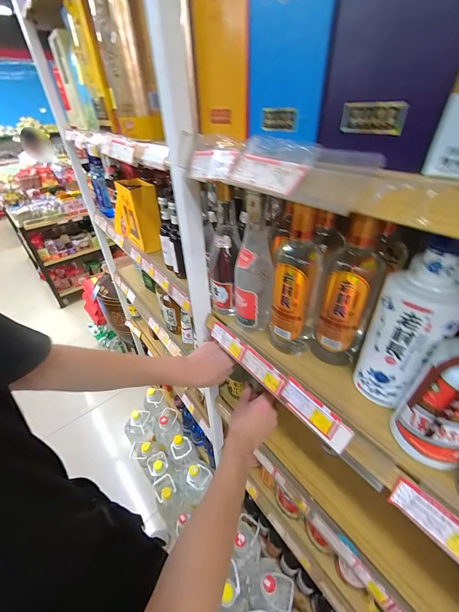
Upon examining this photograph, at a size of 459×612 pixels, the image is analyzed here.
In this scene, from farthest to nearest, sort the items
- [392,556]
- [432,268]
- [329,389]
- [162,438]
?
[162,438] → [392,556] → [329,389] → [432,268]

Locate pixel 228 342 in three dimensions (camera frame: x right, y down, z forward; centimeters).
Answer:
(-0.2, 7.1, 51.0)

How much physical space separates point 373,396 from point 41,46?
51.75 inches

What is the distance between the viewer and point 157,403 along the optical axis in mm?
1480

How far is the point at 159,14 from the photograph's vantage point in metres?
0.29

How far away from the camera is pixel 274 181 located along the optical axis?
0.26m

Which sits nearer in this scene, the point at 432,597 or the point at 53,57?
the point at 432,597

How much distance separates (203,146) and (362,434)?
17.36 inches

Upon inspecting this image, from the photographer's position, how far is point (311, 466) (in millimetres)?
593

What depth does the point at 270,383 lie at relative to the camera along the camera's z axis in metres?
0.44

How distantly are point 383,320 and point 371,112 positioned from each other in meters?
0.22

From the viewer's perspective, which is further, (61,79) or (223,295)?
(61,79)

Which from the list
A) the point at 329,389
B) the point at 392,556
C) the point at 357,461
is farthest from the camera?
the point at 392,556

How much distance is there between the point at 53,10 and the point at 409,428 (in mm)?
1220

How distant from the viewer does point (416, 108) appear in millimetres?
189

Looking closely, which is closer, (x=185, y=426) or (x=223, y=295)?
(x=223, y=295)

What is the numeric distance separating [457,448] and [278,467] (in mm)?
407

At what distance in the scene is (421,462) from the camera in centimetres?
31.7

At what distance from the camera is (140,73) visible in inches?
16.98

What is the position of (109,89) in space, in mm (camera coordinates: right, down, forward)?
(-274, -493, 593)

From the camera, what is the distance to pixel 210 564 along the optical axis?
1.101ft

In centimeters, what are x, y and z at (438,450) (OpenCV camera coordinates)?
(23.4, 16.1, 29.0)

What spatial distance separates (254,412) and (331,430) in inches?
6.78
